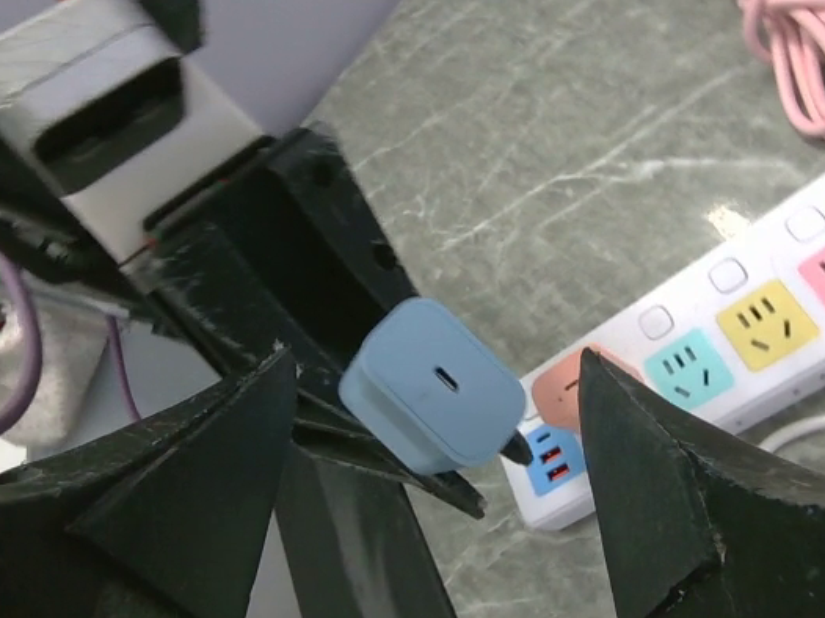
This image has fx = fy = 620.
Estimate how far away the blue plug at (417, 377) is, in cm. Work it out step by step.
Physical span: about 4.4 cm
Endpoints: (371, 331), (495, 455)
Apparent span = sqrt((495 - 371)^2 + (455 - 331)^2) = 175 px
Depth = focal length * physical span / apparent span = 620 * 4.4 / 175 = 15.6 cm
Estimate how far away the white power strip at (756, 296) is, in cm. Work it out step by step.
Physical span: about 8.0 cm
Endpoints: (722, 245), (819, 388)
Apparent span = sqrt((819 - 722)^2 + (388 - 245)^2) = 173 px
Depth = focal length * physical span / apparent span = 620 * 8.0 / 173 = 28.7 cm
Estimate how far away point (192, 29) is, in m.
0.16
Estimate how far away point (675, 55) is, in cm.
40.3
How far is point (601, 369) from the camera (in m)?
0.13
